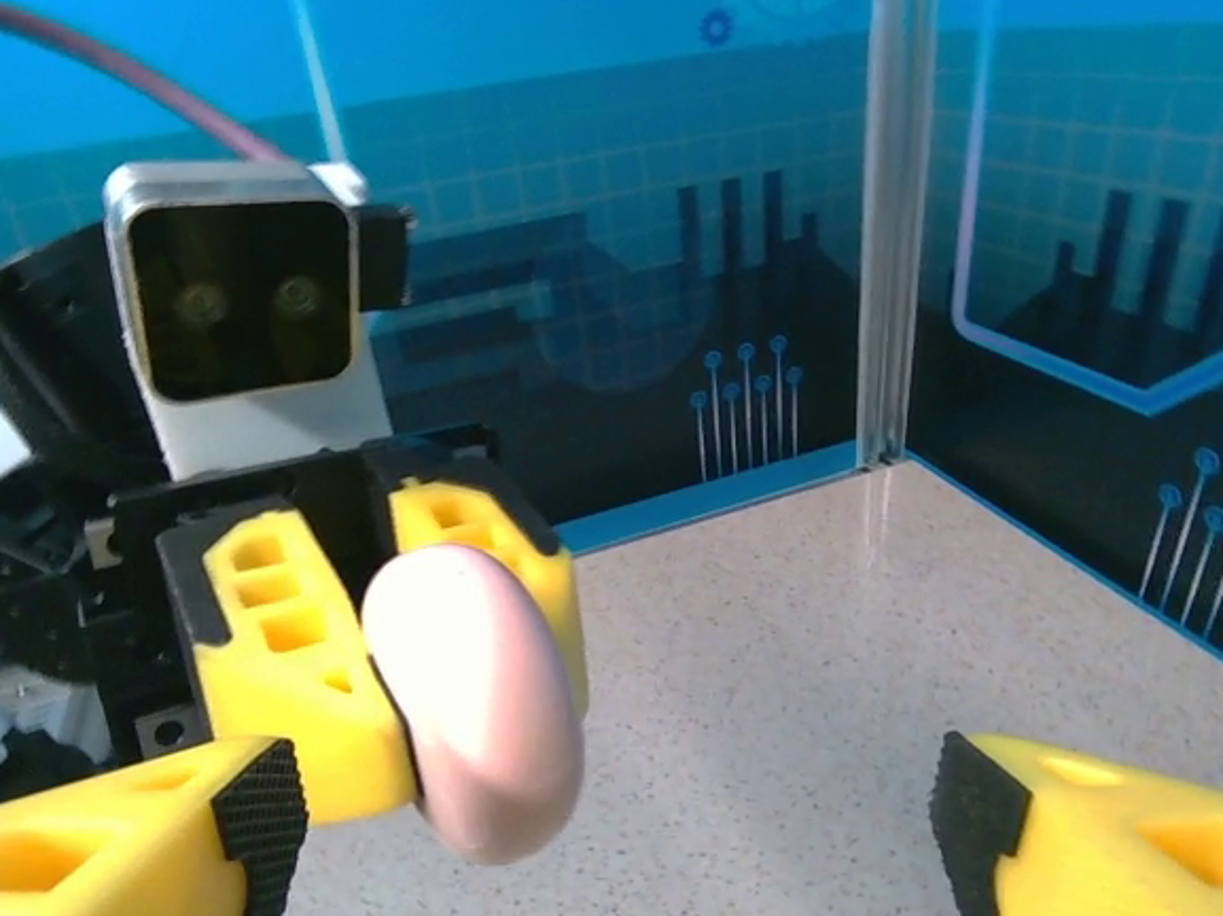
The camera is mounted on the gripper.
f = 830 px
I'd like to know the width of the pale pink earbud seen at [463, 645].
~0.024 meters.

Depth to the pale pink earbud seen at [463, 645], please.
~0.115 meters.

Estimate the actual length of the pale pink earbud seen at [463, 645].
~0.048 meters.

